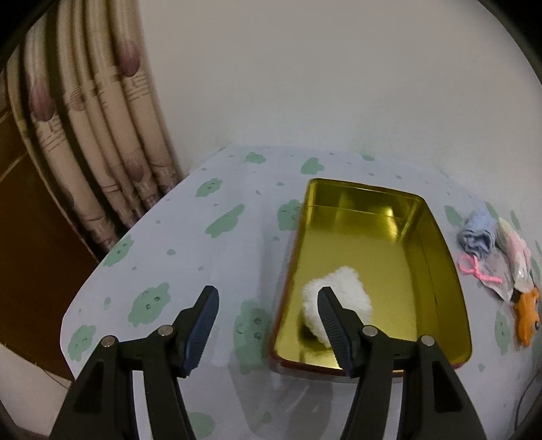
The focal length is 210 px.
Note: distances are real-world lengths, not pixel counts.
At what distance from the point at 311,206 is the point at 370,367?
0.856ft

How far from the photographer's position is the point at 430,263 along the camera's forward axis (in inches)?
7.95

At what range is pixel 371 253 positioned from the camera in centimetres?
24.1

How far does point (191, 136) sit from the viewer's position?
57.4cm

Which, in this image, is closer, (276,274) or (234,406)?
(234,406)

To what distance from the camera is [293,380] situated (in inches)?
5.51

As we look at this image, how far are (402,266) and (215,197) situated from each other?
1.011ft

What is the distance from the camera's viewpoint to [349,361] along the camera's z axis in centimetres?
6.3

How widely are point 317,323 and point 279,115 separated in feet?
1.491

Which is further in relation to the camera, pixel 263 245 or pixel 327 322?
pixel 263 245

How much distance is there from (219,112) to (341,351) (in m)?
0.579

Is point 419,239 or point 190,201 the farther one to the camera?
point 190,201

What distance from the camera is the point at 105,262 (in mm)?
251

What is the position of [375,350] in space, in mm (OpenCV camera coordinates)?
(40, 43, 61)

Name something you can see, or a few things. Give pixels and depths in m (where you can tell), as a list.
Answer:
- gold metal tray (440,271): 0.174 m
- blue cloth (478,234)
- fluffy white cloth (346,291): 0.154 m

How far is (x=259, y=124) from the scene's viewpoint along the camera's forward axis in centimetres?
47.4

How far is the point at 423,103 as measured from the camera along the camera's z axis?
0.914 feet

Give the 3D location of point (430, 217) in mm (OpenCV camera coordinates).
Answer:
(214, -21, 212)
